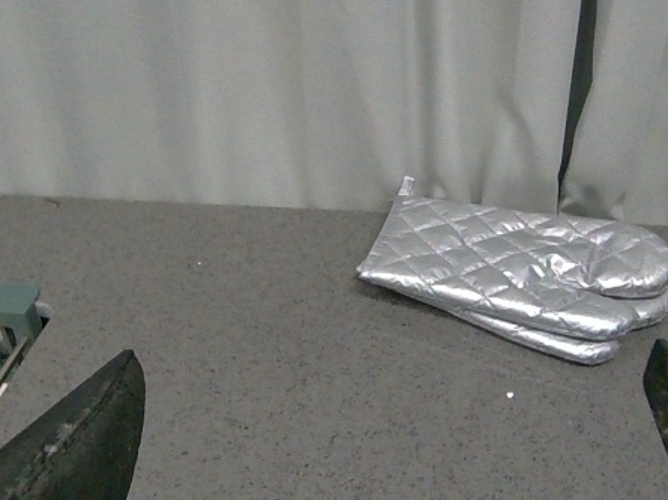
Along where the gripper points, the separation between its tips and the oven mitts at (x=527, y=269) is 36 centimetres.
To line the gripper up with the oven mitts at (x=527, y=269), it needs to move 16 centimetres to the right.
